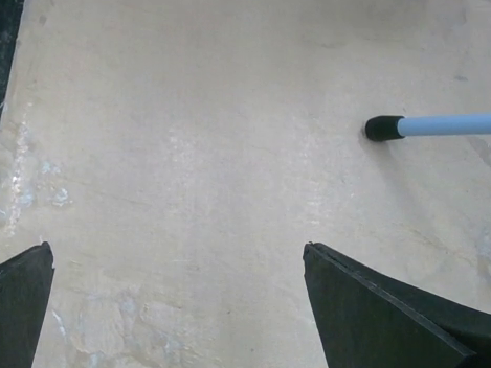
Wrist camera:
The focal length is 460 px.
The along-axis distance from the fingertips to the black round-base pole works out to 6.7 inches.
